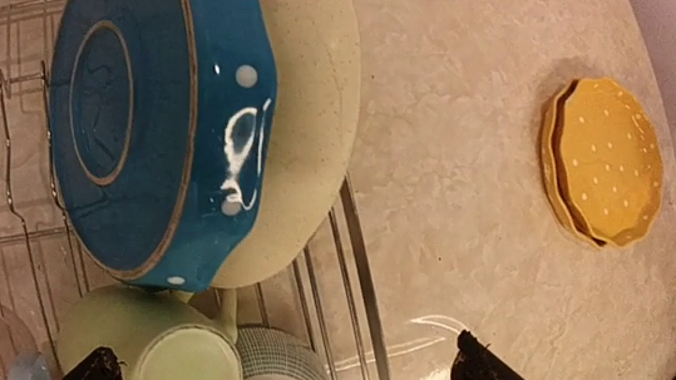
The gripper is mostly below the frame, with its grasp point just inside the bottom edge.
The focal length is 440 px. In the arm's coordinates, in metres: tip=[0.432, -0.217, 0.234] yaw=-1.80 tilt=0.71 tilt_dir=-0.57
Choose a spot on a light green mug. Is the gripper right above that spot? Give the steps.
Light green mug: at (177, 356)
Spot straight below the gripper: (213, 301)
Error right in the picture ≈ -0.021 m
Error up in the picture ≈ -0.019 m
Picture right, in the arm's axes = (cos(yaw), sin(yaw)) = (cos(-1.80), sin(-1.80)) = (-0.227, -0.974)
Picture up, in the arm's axes = (-sin(yaw), cos(yaw)) = (0.974, -0.227)
Move = error right · picture right + error up · picture up = -0.021 · (-0.227, -0.974) + (-0.019) · (0.974, -0.227) = (-0.014, 0.025) m
Goal = tip + move = (0.432, -0.217) + (-0.014, 0.025) = (0.418, -0.192) m
Distance to move = √((-0.014)² + 0.025²) = 0.029 m
Lined up (within 0.02 m)? 0.029 ≥ 0.02, so no
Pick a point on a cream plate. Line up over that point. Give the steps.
Cream plate: at (309, 13)
Spot straight below the gripper: (213, 301)
Error right in the picture ≈ 0.024 m
Error up in the picture ≈ 0.117 m
Picture right, in the arm's axes = (cos(yaw), sin(yaw)) = (cos(-1.80), sin(-1.80)) = (-0.227, -0.974)
Picture up, in the arm's axes = (-sin(yaw), cos(yaw)) = (0.974, -0.227)
Move = error right · picture right + error up · picture up = 0.024 · (-0.227, -0.974) + 0.117 · (0.974, -0.227) = (0.109, -0.050) m
Goal = tip + move = (0.432, -0.217) + (0.109, -0.050) = (0.541, -0.267) m
Distance to move = √(0.109² + (-0.050)²) = 0.120 m
Lined up before moving (within 0.02 m)? 0.120 ≥ 0.02, so no
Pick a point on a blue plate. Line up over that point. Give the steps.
Blue plate: at (163, 90)
Spot straight below the gripper: (213, 301)
Error right in the picture ≈ -0.028 m
Error up in the picture ≈ 0.086 m
Picture right, in the arm's axes = (cos(yaw), sin(yaw)) = (cos(-1.80), sin(-1.80)) = (-0.227, -0.974)
Picture up, in the arm's axes = (-sin(yaw), cos(yaw)) = (0.974, -0.227)
Move = error right · picture right + error up · picture up = -0.028 · (-0.227, -0.974) + 0.086 · (0.974, -0.227) = (0.090, 0.008) m
Goal = tip + move = (0.432, -0.217) + (0.090, 0.008) = (0.522, -0.209) m
Distance to move = √(0.090² + 0.008²) = 0.090 m
Lined up before moving (within 0.02 m)? 0.090 ≥ 0.02, so no
